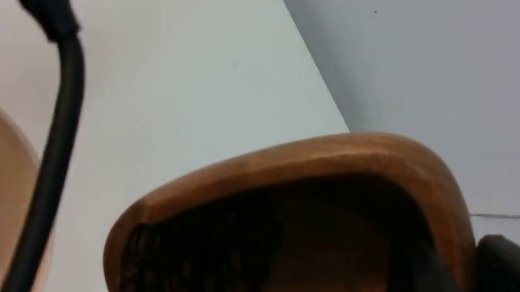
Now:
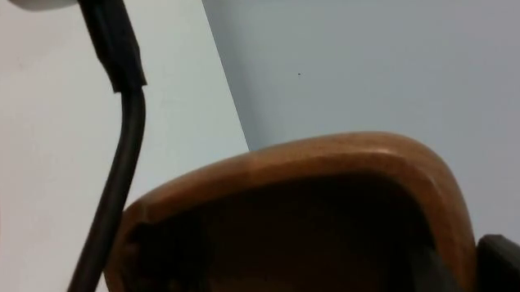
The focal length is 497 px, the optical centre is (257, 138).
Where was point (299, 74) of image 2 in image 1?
[372, 9]
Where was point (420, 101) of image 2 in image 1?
[515, 11]
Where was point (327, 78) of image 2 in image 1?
[404, 8]
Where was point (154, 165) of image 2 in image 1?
[232, 127]
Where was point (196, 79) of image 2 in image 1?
[264, 35]
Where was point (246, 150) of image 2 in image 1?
[330, 100]
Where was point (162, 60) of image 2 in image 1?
[224, 21]
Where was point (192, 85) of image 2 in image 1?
[260, 42]
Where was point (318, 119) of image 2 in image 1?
[401, 54]
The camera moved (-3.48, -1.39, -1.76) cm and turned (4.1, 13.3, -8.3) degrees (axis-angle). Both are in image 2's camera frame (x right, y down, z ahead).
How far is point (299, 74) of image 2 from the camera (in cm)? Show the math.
In image 1: (372, 9)
Lens distortion: small
With the camera's turn undone = (372, 9) rotated by (-4.1, -13.3, 8.3) degrees = (268, 58)
Disparity in x = 268 − 299 = -31 px
Pixels from centre = 268 − 257 = 11 px
Depth = (focal length × move right − pixels from centre × move ahead) ÷ disparity = (497 × (-3.48) − 11 × (-1.76)) ÷ (-31) = (-1729.56 − (-19.36)) ÷ (-31) = -1710.2 ÷ (-31) = 55.2 cm
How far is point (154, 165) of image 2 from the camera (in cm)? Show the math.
In image 1: (232, 127)
Lens distortion: small
With the camera's turn undone = (232, 127) rotated by (-4.1, -13.3, 8.3) degrees = (112, 151)
Disparity in x = 112 − 154 = -42 px
Pixels from centre = 112 − 257 = -145 px
Depth = (focal length × move right − pixels from centre × move ahead) ÷ disparity = (497 × (-3.48) − (-145) × (-1.76)) ÷ (-42) = (-1729.56 − 255.2) ÷ (-42) = -1984.76 ÷ (-42) = 47.3 cm
